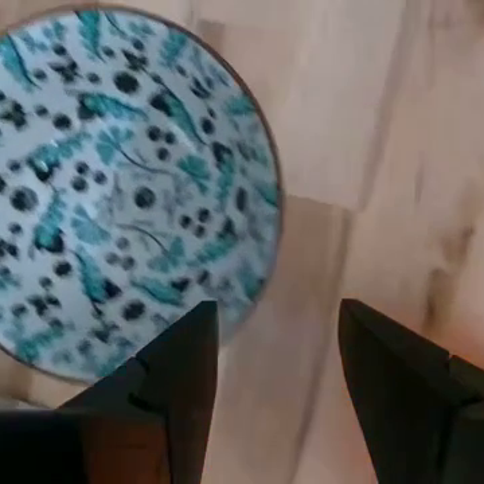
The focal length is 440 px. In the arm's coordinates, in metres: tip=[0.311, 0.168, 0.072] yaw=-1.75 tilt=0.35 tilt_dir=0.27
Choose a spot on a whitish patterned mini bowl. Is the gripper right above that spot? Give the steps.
Whitish patterned mini bowl: pixel (104, 196)
Spot straight below the gripper: (296, 278)
Offset right in the image: about -0.082 m
Offset up in the image: about 0.036 m
Image right, in the arm's axes = (cos(yaw), sin(yaw)) = (cos(-1.75), sin(-1.75)) = (-0.178, -0.984)
Image up, in the arm's axes = (-sin(yaw), cos(yaw)) = (0.984, -0.178)
Move = offset right * image right + offset up * image up = -0.082 * (-0.178, -0.984) + 0.036 * (0.984, -0.178) = (0.050, 0.074) m
Target = tip + move = (0.311, 0.168) + (0.050, 0.074) = (0.361, 0.242) m
Length of the move = sqrt(0.050^2 + 0.074^2) = 0.089 m
Lined up (within 0.02 m)? 0.089 >= 0.02, so no
